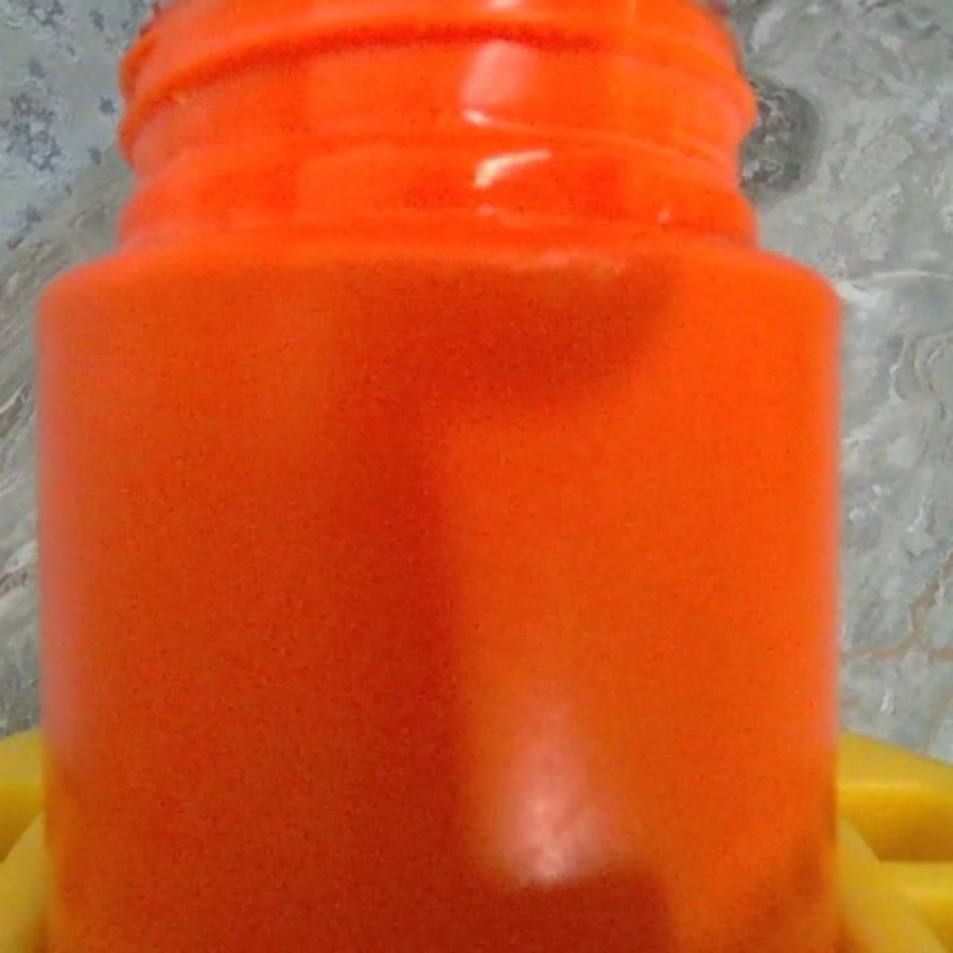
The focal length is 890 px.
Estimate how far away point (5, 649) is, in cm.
32.3
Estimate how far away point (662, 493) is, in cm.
5.0
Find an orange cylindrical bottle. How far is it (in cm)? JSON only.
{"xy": [436, 387], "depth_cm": 4.7}
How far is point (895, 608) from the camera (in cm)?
24.5
